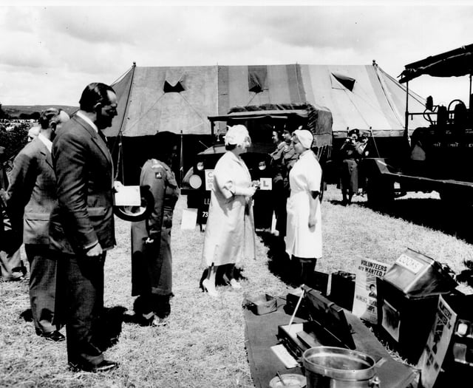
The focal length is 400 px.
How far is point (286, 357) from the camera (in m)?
3.412
